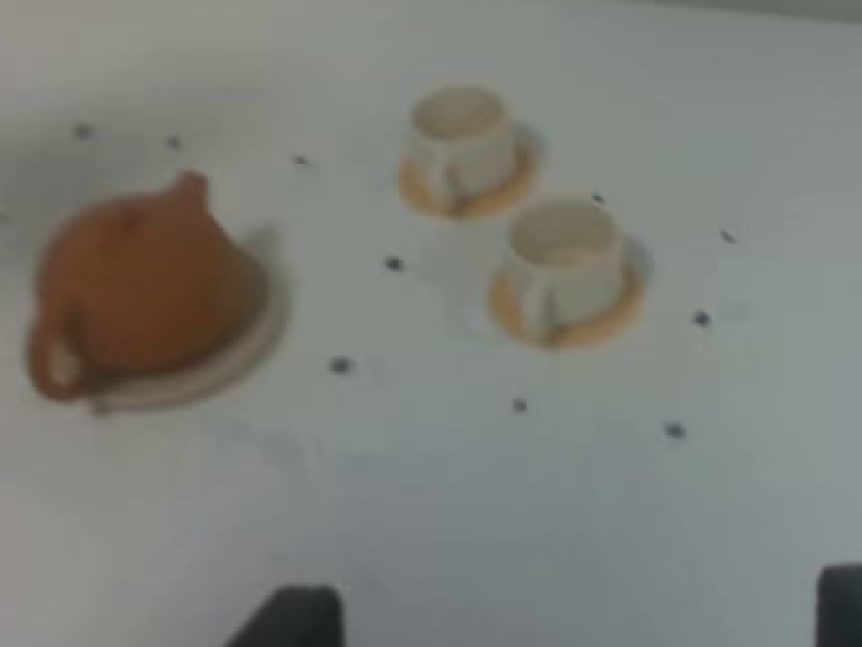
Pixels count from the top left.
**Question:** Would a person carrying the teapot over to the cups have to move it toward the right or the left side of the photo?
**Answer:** Right

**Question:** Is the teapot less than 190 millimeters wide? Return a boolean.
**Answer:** True

